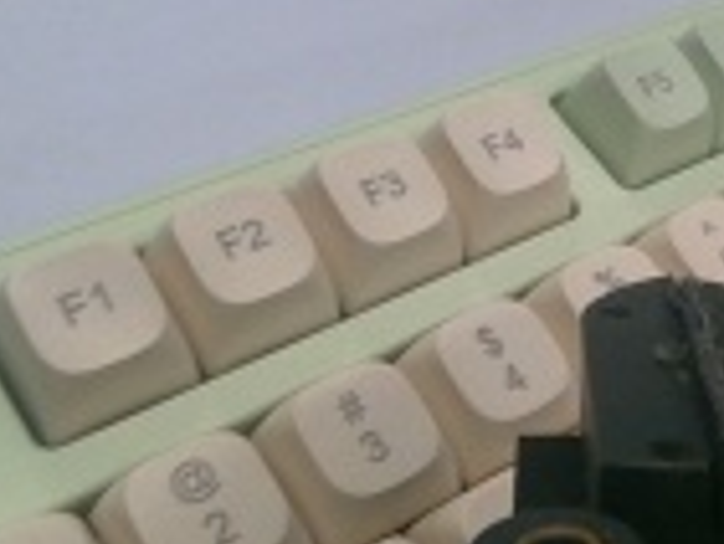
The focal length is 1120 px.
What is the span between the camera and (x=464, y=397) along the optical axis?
12.5 centimetres

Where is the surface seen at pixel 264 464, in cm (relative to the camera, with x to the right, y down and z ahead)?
(-1.0, 2.0, 11.8)

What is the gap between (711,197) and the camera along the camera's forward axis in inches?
5.80

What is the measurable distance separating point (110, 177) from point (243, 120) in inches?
1.00

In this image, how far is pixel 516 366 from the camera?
12.8 centimetres

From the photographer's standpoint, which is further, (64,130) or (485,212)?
(64,130)

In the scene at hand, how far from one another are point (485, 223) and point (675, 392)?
68 millimetres

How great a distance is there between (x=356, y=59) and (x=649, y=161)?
76 mm

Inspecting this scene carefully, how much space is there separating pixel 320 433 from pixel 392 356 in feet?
0.064

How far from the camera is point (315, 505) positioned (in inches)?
4.66

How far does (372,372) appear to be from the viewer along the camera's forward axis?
0.412 ft

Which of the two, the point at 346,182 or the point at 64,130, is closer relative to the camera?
the point at 346,182

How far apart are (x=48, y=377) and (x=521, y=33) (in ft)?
0.447

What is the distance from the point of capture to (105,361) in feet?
0.402

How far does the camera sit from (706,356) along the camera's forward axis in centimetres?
8.0

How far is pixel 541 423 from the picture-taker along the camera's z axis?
126mm

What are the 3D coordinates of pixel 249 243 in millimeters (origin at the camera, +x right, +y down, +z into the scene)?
(-12, -3, 132)

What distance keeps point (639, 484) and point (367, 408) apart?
0.054 metres

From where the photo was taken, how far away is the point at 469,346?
0.423 feet

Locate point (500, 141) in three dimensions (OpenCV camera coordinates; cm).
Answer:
(1.9, -1.7, 14.8)
